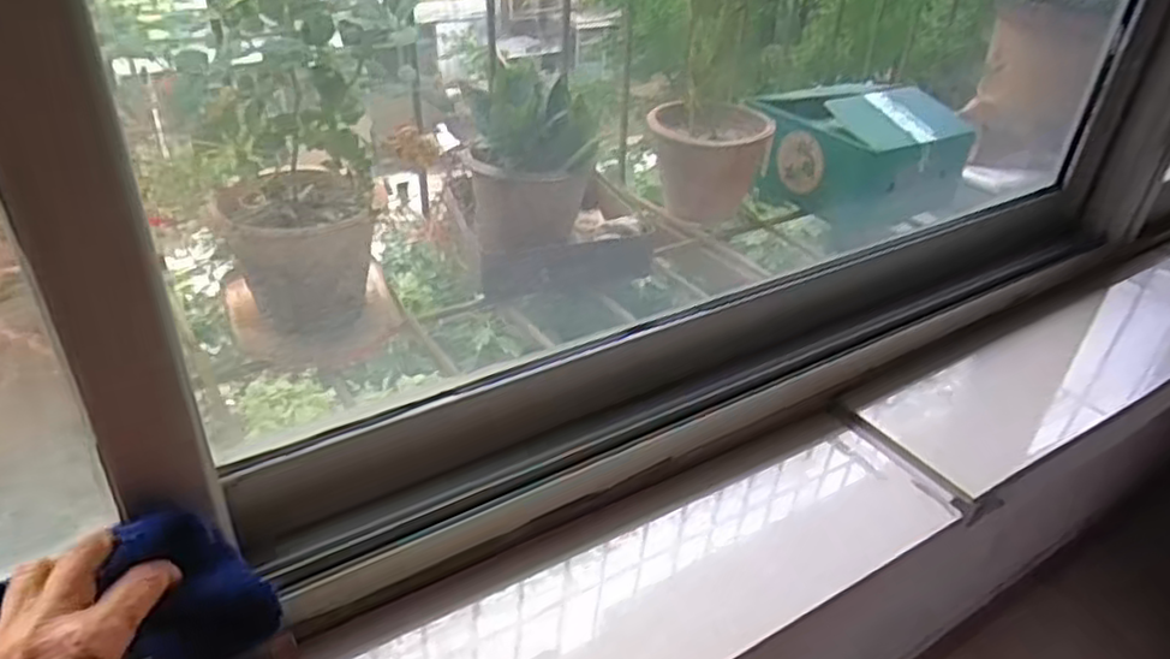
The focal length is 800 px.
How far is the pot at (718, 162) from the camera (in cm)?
113.2
